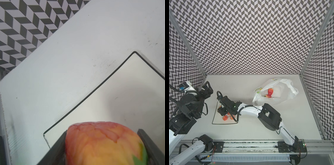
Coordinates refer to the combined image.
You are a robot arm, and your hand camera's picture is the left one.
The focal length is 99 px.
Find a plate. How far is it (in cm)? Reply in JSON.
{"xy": [140, 86], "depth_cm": 17.5}
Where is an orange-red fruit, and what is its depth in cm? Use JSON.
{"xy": [102, 141], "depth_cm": 6.5}
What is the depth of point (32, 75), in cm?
27.1
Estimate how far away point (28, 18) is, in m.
0.292
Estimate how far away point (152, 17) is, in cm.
21.6
